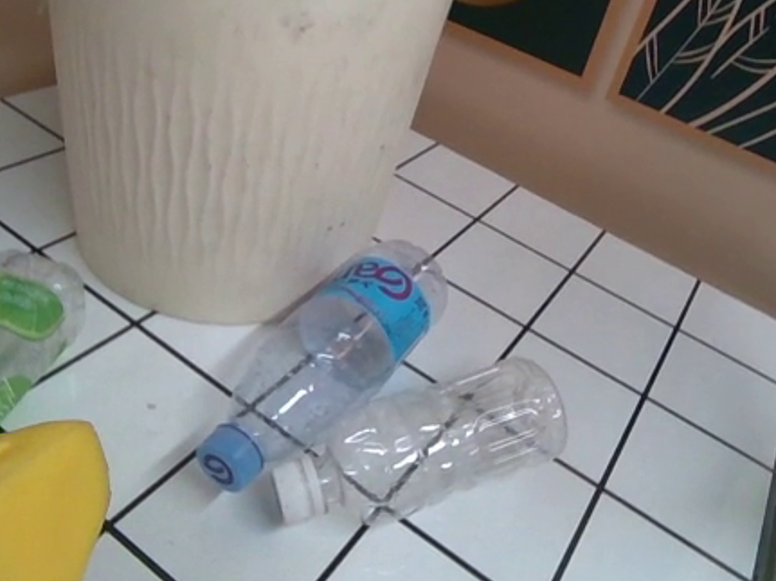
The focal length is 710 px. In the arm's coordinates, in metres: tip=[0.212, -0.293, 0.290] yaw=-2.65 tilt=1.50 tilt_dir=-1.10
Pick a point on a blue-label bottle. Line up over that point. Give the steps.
Blue-label bottle: pixel (326, 355)
Where the gripper would land: below the image
Gap right in the image ~ -0.018 m
Gap up in the image ~ 0.246 m
Image right, in the arm's axes = (cos(yaw), sin(yaw)) = (cos(-2.65), sin(-2.65)) = (-0.882, -0.472)
Image up, in the arm's axes = (-sin(yaw), cos(yaw)) = (0.472, -0.882)
Move = gap right * image right + gap up * image up = -0.018 * (-0.882, -0.472) + 0.246 * (0.472, -0.882) = (0.132, -0.208) m
Target = tip + move = (0.212, -0.293) + (0.132, -0.208) = (0.344, -0.501) m
Length of the move = sqrt(0.132**2 + (-0.208)**2) = 0.246 m
Lined up to begin with (within 0.02 m)? 0.246 >= 0.02, so no
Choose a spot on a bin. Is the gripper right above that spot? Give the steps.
Bin: pixel (252, 108)
Where the gripper would land: below the image
Gap right in the image ~ -0.085 m
Gap up in the image ~ 0.288 m
Image right, in the arm's axes = (cos(yaw), sin(yaw)) = (cos(-2.65), sin(-2.65)) = (-0.882, -0.472)
Image up, in the arm's axes = (-sin(yaw), cos(yaw)) = (0.472, -0.882)
Move = gap right * image right + gap up * image up = -0.085 * (-0.882, -0.472) + 0.288 * (0.472, -0.882) = (0.211, -0.214) m
Target = tip + move = (0.212, -0.293) + (0.211, -0.214) = (0.423, -0.507) m
Length of the move = sqrt(0.211**2 + (-0.214)**2) = 0.301 m
Lined up (within 0.02 m)? 0.301 >= 0.02, so no
